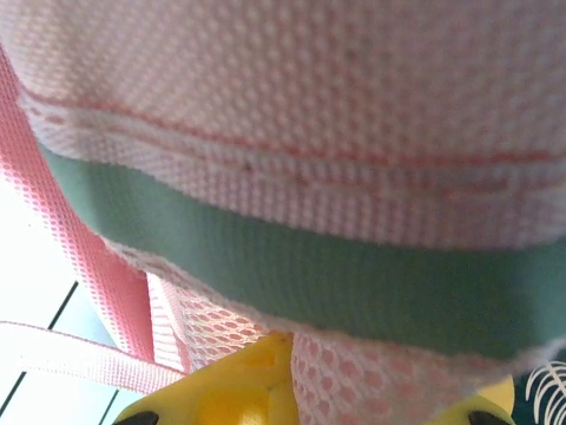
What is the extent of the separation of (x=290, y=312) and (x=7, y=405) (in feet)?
1.014

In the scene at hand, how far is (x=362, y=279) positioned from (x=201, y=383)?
0.032m

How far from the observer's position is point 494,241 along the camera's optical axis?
55 millimetres

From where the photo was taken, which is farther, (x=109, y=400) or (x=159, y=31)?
(x=109, y=400)

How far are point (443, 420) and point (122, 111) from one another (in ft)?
0.195

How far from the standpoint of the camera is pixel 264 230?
6.1cm

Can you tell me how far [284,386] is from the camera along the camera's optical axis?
0.071m

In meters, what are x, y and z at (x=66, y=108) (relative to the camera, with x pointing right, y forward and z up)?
(-0.031, 0.066, 0.015)

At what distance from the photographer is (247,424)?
72 millimetres

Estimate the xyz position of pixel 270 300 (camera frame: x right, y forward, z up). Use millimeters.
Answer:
(-2, 65, -12)

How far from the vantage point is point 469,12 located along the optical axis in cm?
4.9

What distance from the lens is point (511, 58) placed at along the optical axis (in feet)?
0.161

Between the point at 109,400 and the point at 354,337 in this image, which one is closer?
the point at 354,337

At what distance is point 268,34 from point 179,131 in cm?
1.7

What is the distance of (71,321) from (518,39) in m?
0.335

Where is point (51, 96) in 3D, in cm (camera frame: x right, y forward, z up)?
(-3.3, 6.6, 1.6)

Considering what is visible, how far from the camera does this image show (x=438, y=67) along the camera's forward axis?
5.1 centimetres

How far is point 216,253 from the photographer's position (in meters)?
0.065

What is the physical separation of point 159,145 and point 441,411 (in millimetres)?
51

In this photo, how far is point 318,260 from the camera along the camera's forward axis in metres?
0.061
